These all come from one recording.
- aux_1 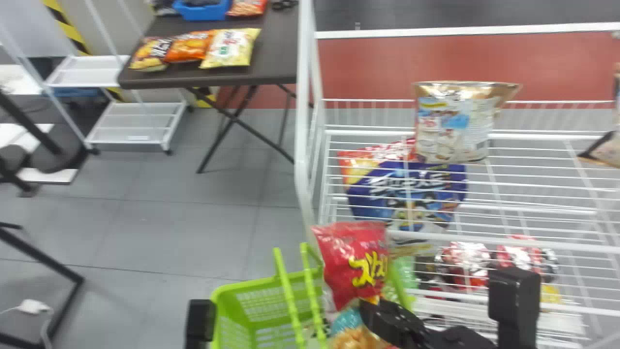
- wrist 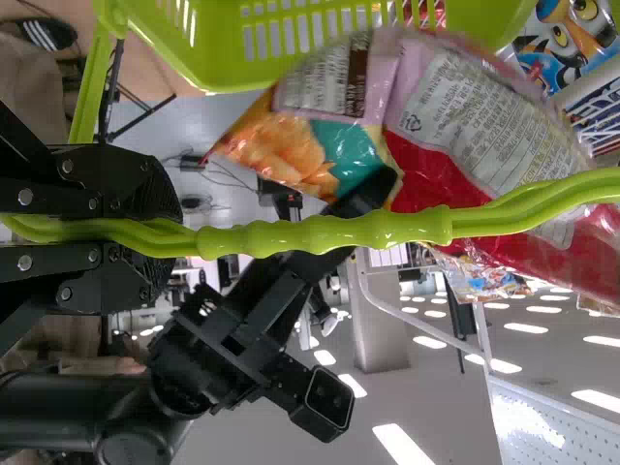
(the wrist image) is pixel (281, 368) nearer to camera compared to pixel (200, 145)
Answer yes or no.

yes

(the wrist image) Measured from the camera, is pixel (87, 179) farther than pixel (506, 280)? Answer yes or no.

no

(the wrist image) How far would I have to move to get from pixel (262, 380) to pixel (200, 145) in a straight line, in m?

2.486 metres

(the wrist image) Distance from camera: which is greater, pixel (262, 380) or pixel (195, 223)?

pixel (195, 223)

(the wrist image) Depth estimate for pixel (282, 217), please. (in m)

3.046 metres

